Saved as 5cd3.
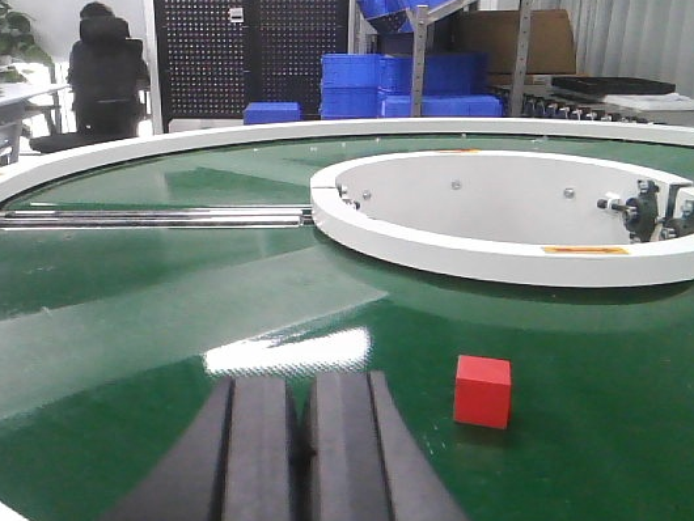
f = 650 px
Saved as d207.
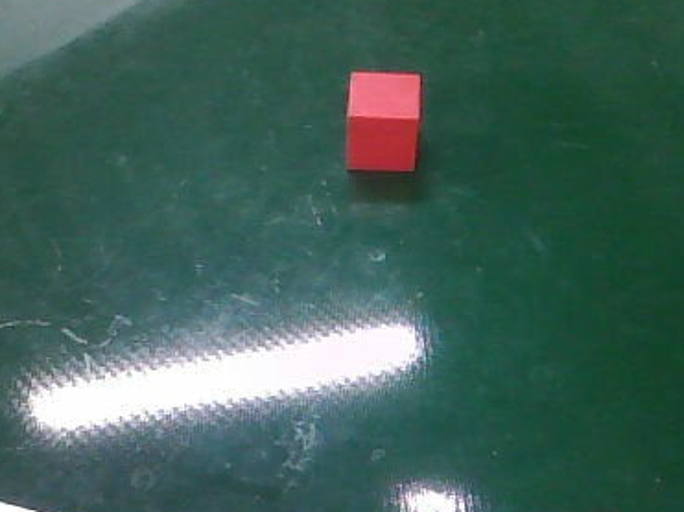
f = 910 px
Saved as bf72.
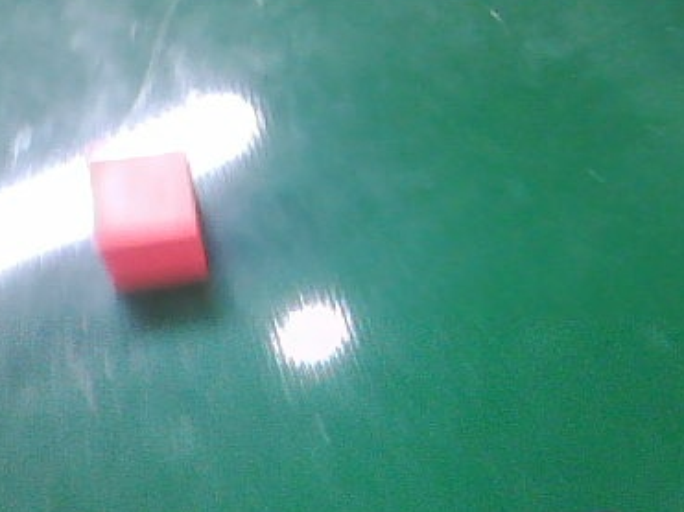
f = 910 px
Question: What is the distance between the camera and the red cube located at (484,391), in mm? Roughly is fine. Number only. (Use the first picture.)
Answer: 445

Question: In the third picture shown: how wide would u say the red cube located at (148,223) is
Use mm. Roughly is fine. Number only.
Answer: 37

